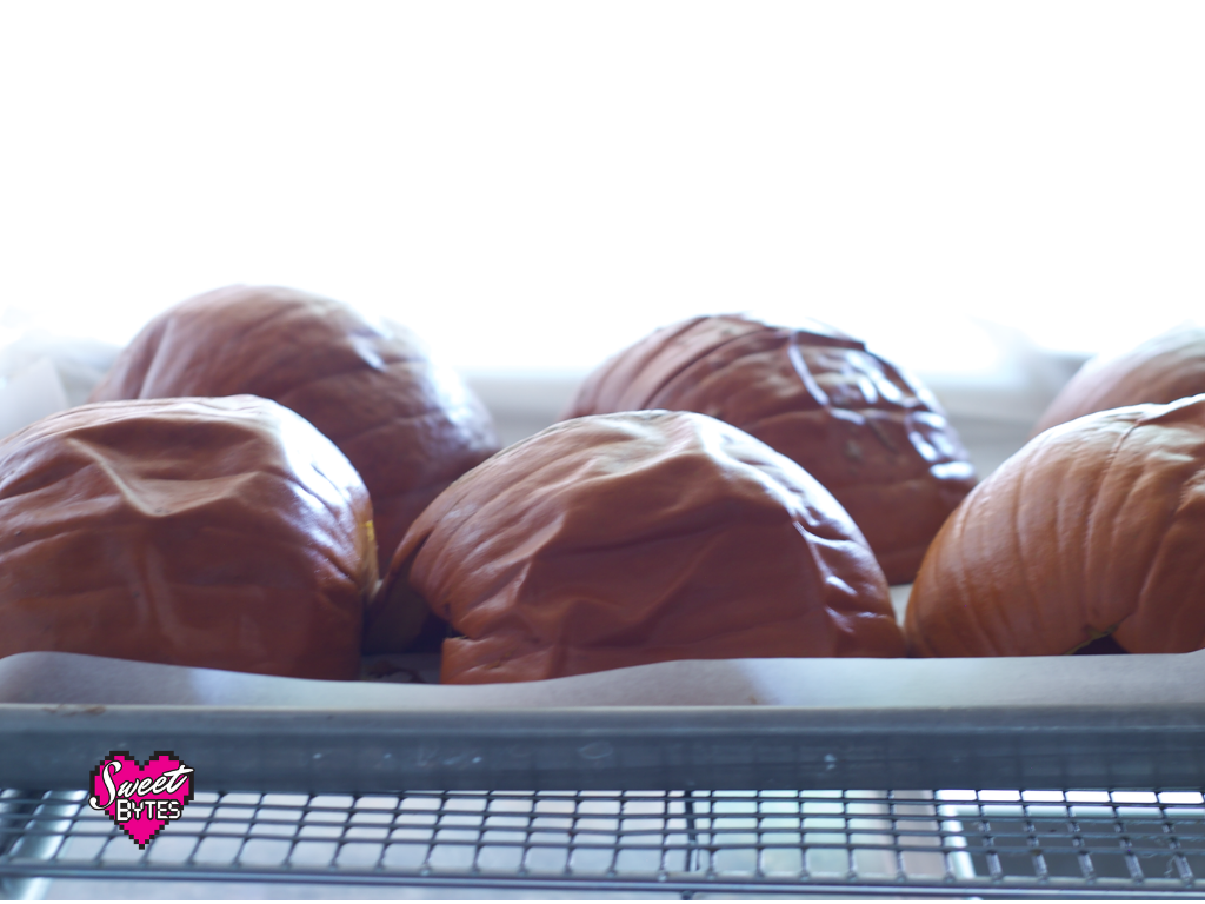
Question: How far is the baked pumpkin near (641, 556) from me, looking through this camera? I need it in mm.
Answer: about 464 millimeters

